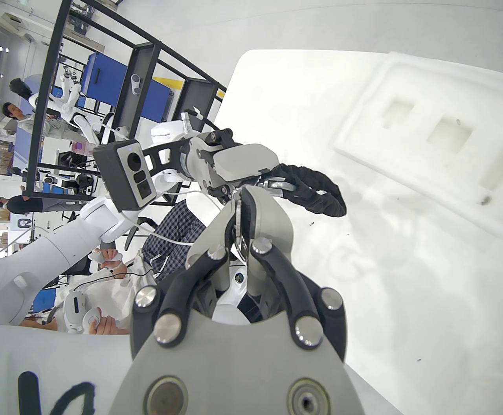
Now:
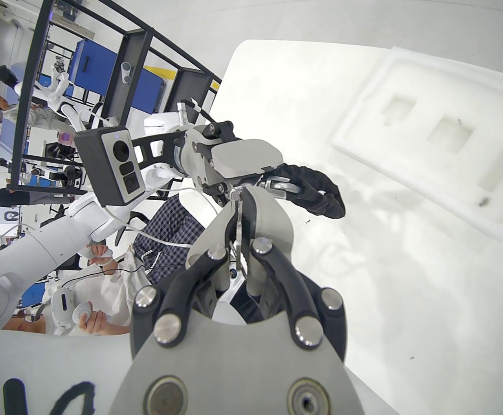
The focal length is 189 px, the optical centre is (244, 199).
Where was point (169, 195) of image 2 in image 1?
[177, 201]
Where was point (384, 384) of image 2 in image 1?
[391, 387]
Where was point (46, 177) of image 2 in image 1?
[59, 184]
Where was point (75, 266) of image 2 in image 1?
[85, 271]
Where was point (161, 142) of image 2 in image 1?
[168, 150]
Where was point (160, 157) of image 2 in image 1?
[168, 164]
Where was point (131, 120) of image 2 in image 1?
[141, 129]
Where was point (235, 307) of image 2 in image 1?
[242, 310]
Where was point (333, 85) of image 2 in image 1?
[334, 90]
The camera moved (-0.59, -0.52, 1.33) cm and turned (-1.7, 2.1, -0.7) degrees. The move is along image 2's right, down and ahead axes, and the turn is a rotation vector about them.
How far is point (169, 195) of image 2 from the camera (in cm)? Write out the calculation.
Same point in image 1: (177, 201)
Lens distortion: small
Without the rotation = (177, 201) rotated by (1.7, -2.1, 0.7) degrees = (169, 195)
Disparity in x = 169 - 169 = 0 px, too small to triangulate
Depth: about 116.2 cm
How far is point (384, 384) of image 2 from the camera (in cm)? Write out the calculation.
Same point in image 1: (391, 387)
Lens distortion: too large to triangulate
Depth: about 31.7 cm
